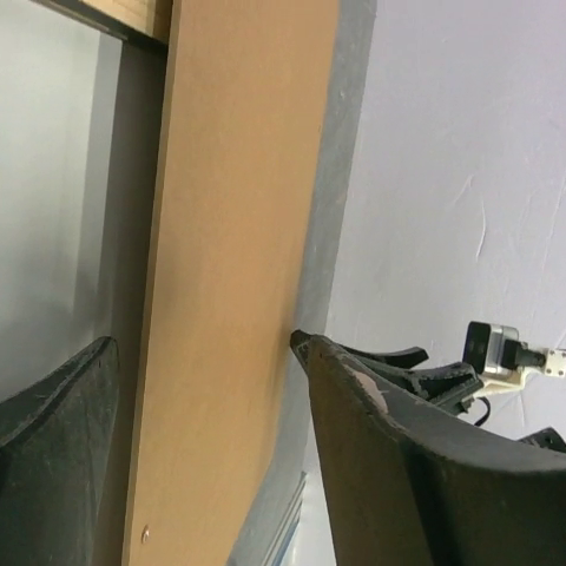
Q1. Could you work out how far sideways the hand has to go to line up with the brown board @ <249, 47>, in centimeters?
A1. 1.6 cm right

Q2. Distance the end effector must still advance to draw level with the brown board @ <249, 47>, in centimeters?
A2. 12.5 cm

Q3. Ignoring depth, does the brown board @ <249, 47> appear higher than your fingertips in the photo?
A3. yes

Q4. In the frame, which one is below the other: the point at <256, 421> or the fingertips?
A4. the point at <256, 421>

